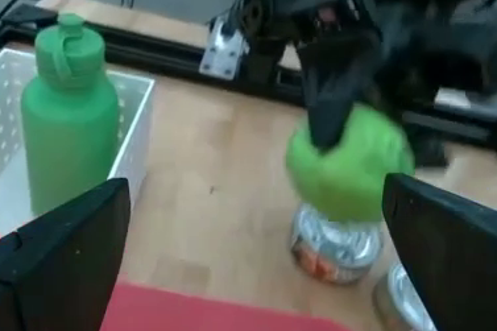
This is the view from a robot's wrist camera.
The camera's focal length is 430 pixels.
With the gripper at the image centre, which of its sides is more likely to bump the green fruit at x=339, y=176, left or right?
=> right
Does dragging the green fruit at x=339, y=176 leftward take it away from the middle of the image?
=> no
